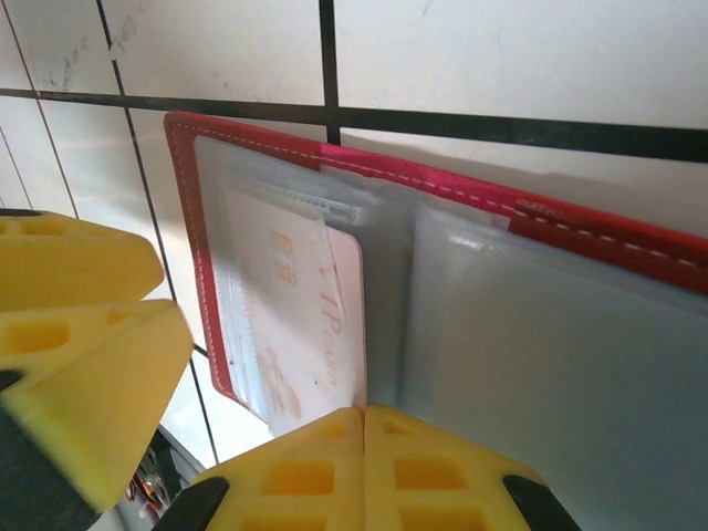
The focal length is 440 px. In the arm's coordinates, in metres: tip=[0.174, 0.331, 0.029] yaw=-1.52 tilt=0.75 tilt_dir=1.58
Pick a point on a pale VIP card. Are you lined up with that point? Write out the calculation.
Pale VIP card: pixel (301, 266)
Spot straight below the gripper: (386, 411)
Offset right in the image ~ -0.021 m
Offset up in the image ~ 0.031 m
Image right, in the arm's axes = (cos(yaw), sin(yaw)) = (cos(-1.52), sin(-1.52)) = (0.051, -0.999)
Image up, in the arm's axes = (-sin(yaw), cos(yaw)) = (0.999, 0.051)
Move = offset right * image right + offset up * image up = -0.021 * (0.051, -0.999) + 0.031 * (0.999, 0.051) = (0.030, 0.023) m
New position = tip + move = (0.174, 0.331) + (0.030, 0.023) = (0.204, 0.354) m
Distance to move = sqrt(0.030**2 + 0.023**2) = 0.038 m
Lined up (within 0.02 m)? 0.038 >= 0.02, so no
